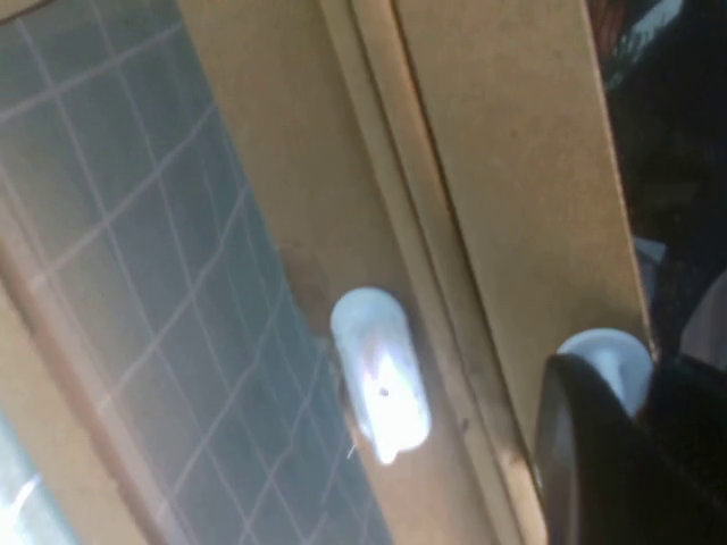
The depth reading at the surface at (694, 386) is 101 millimetres.
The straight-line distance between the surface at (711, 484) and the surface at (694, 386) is 14 millimetres.
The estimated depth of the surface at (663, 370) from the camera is 110 millimetres.
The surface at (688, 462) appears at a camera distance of 100 millimetres.
